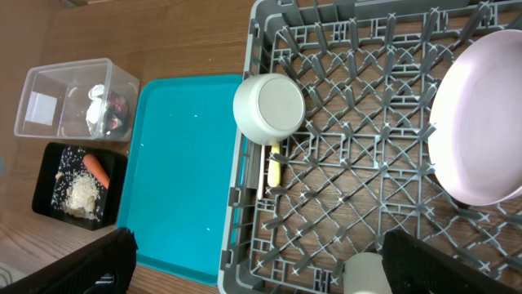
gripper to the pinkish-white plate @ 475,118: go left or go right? right
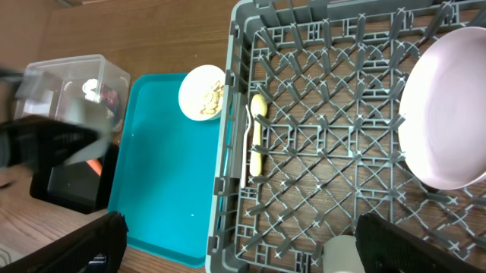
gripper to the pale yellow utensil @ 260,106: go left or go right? right
